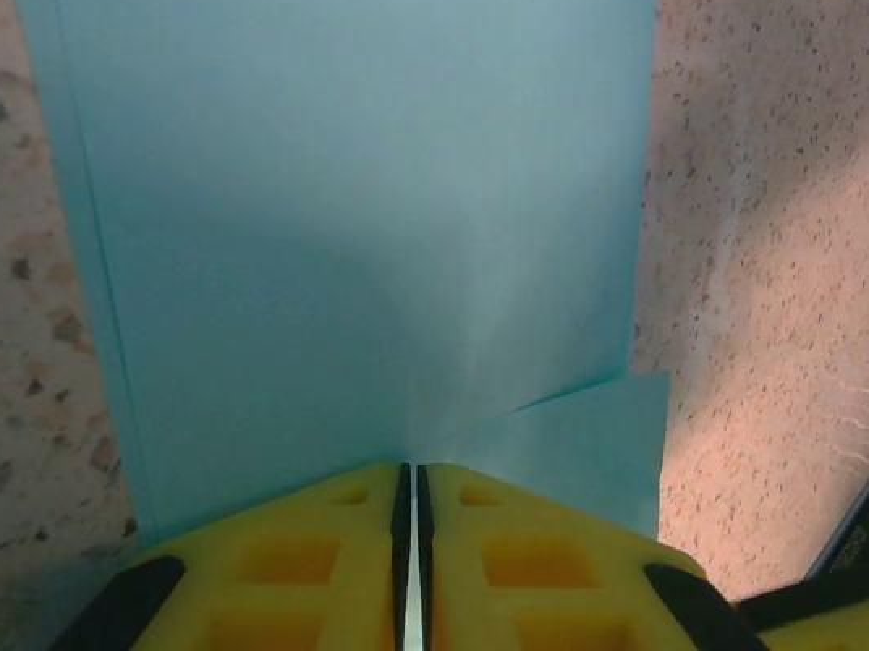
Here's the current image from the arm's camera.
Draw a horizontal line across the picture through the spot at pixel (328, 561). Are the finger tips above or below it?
In the picture, the finger tips are above the spot at pixel (328, 561).

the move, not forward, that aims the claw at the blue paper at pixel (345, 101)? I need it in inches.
Roughly 0.3 inches to the left and 2.2 inches up.

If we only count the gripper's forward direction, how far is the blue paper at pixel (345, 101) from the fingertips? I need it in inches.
That'd be 0.3 inches.

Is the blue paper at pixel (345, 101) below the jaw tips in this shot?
No.

